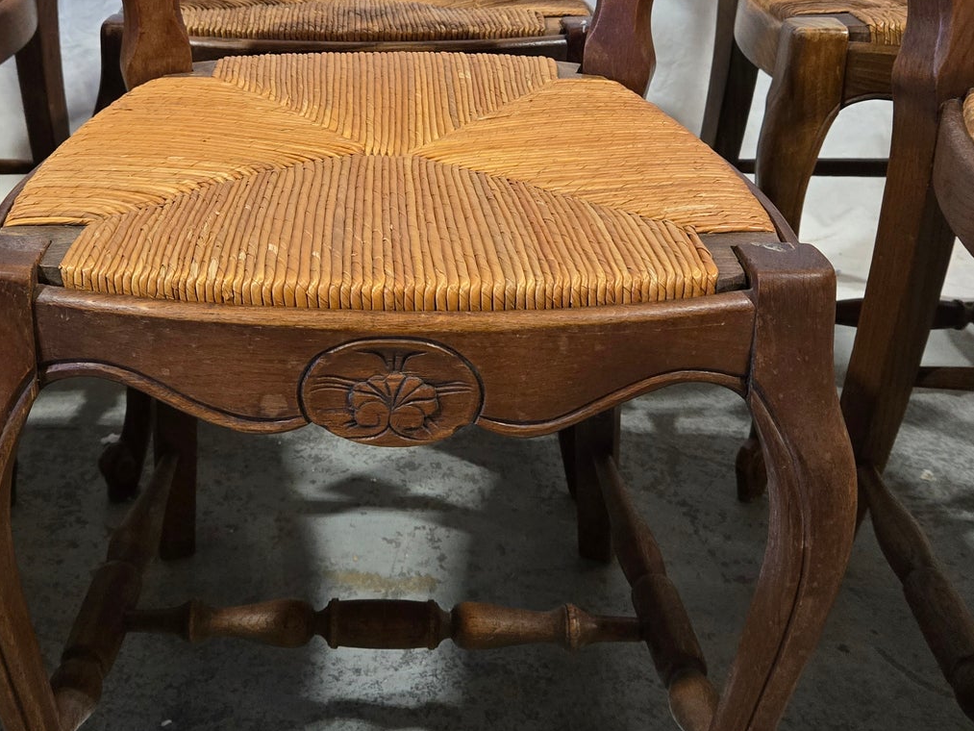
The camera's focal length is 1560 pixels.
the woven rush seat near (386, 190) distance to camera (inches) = 38.4
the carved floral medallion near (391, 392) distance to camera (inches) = 34.8
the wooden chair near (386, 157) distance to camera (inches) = 41.3
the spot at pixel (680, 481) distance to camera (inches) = 62.2
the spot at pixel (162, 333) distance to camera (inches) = 34.3
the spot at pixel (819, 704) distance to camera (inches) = 49.5
